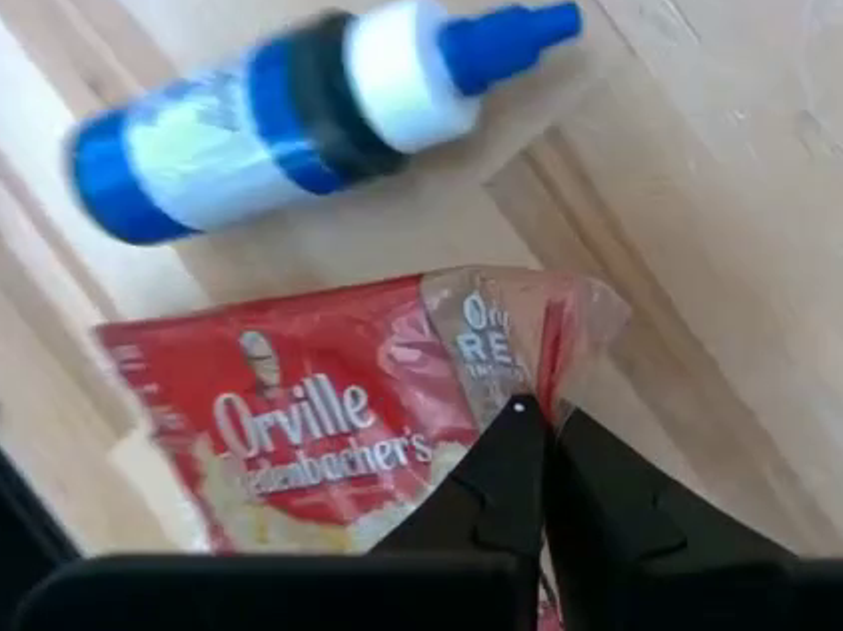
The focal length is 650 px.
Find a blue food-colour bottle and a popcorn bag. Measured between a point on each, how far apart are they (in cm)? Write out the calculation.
Blue food-colour bottle: pixel (300, 120), depth ≈ 12.5 cm
Popcorn bag: pixel (322, 396), depth ≈ 14.6 cm
Difference in the image plane ≈ 5.6 cm
Depth difference = 14.6 - 12.5 = 2.1 cm
Straight-line distance = √(difference in the image plane² + depth difference²) = √(5.6² + 2.1²) = 6.0 cm
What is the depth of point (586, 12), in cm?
13.5
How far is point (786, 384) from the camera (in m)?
0.14
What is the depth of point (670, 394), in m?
0.15
